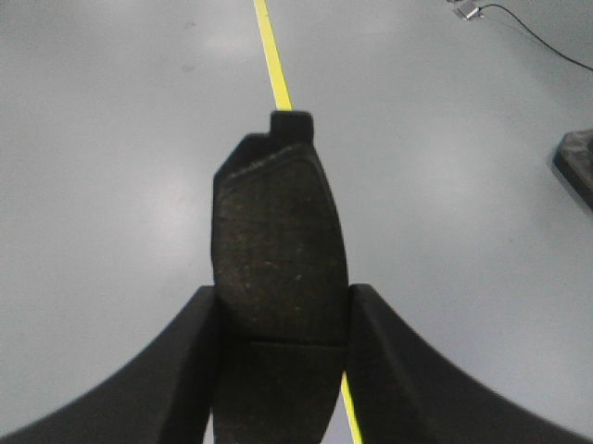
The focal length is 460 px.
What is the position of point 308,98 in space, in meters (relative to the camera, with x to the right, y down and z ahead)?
(0.095, -0.410, 1.771)

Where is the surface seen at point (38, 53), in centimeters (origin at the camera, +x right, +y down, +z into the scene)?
(-105.0, -64.8, 197.4)

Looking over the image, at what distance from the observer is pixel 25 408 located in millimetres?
1000

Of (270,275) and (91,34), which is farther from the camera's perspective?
(91,34)

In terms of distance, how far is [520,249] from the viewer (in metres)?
1.293

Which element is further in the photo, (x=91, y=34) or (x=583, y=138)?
(x=91, y=34)

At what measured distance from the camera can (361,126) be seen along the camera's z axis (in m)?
1.657

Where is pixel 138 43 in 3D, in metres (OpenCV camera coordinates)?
(-0.633, -0.700, 2.005)

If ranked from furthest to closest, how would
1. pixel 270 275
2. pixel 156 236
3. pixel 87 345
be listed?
pixel 156 236
pixel 87 345
pixel 270 275

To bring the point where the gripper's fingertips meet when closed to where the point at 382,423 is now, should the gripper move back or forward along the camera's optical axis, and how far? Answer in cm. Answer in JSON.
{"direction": "back", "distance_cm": 3.1}

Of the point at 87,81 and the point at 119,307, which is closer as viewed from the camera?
the point at 119,307

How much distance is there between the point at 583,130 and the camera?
1.540 metres

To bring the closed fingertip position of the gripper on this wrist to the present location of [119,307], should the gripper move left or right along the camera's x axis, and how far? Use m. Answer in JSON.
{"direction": "left", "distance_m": 0.413}

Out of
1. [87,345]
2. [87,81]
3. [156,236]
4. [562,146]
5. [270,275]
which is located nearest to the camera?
[270,275]

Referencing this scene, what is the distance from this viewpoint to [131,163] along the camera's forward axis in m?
1.504

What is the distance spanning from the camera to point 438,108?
5.641 feet

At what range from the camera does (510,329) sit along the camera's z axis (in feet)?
3.713

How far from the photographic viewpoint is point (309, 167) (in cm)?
10.8

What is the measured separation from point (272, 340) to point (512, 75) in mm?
2049

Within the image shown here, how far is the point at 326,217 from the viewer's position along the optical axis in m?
0.110

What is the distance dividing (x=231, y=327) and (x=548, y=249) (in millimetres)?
1404

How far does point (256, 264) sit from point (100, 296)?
1.182 meters

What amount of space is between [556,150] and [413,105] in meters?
0.502

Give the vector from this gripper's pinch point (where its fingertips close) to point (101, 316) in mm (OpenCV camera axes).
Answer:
(-451, 250, 1018)

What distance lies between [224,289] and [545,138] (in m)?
1.772

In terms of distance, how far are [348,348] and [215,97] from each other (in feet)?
5.625

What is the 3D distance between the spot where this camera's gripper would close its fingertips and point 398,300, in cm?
113.4
